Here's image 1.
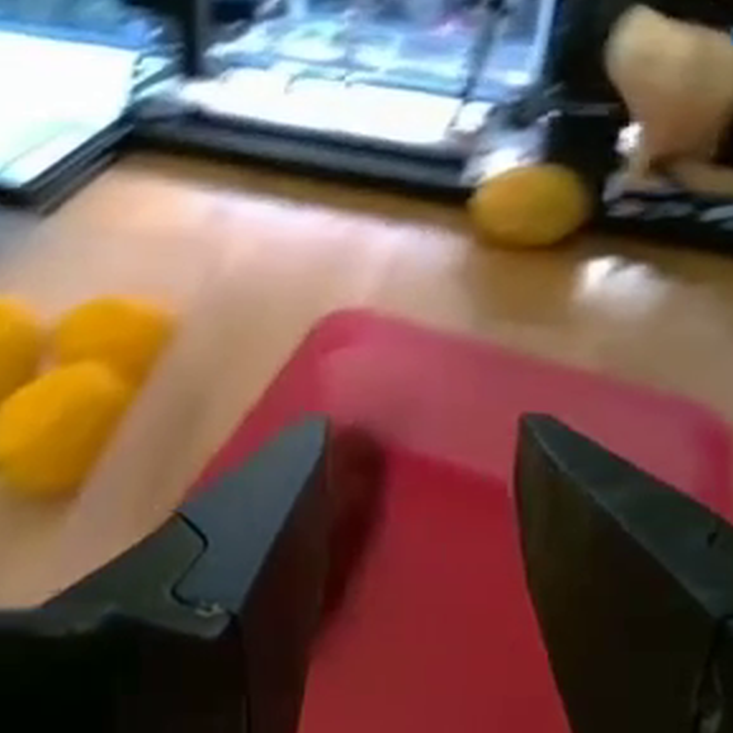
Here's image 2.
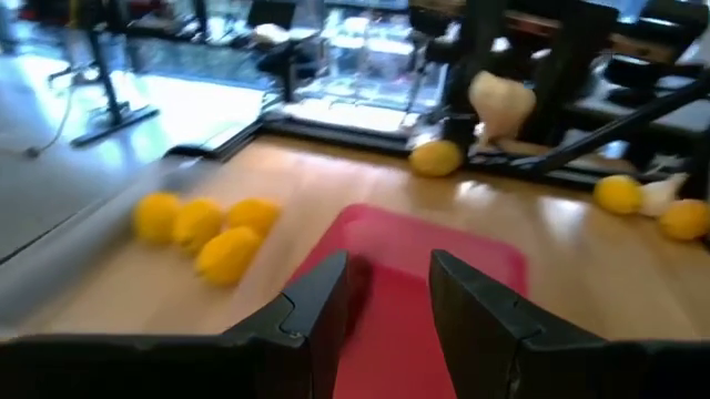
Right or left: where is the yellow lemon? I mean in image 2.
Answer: left
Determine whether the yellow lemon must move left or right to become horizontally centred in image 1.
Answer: right
